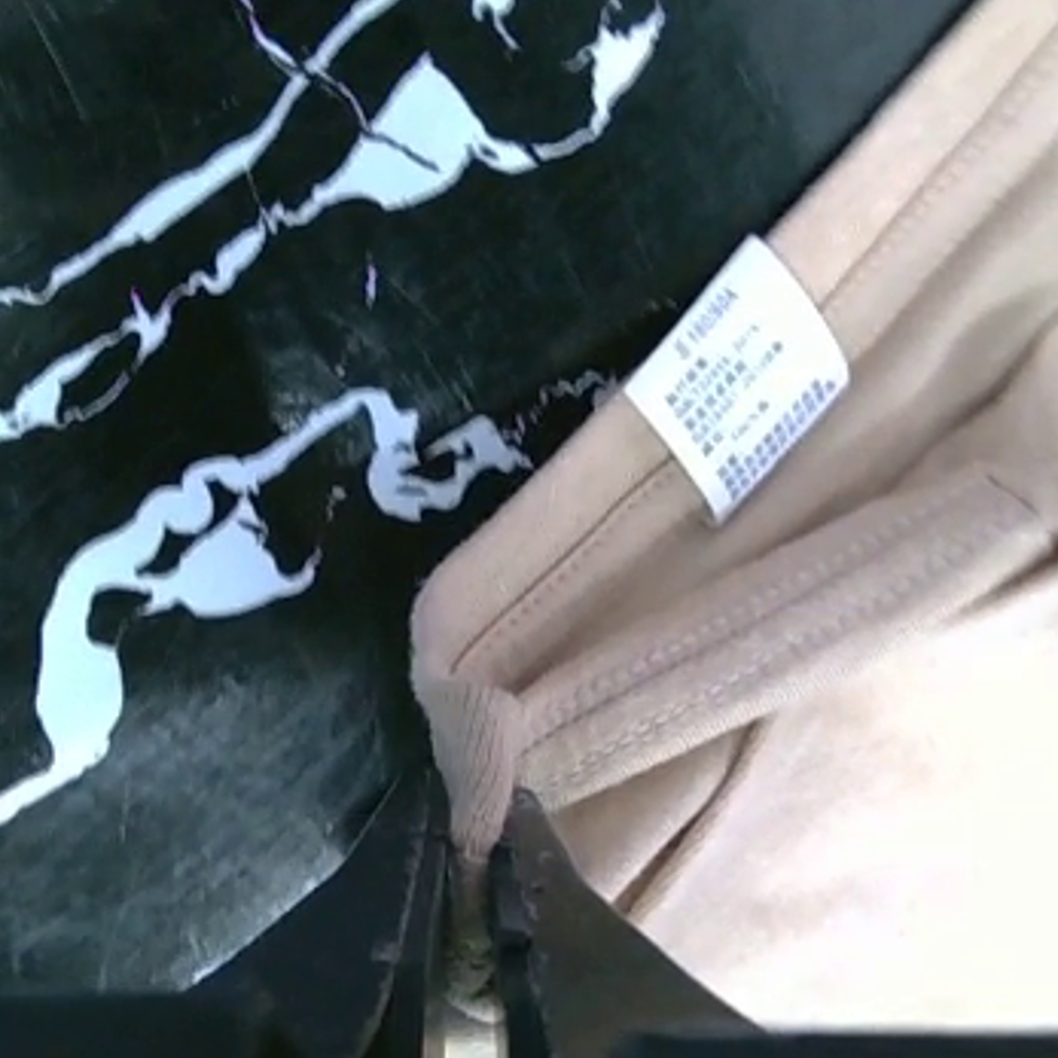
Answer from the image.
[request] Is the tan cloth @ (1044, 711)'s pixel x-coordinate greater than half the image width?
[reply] yes
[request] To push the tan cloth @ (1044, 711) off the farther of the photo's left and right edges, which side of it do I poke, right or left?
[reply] right
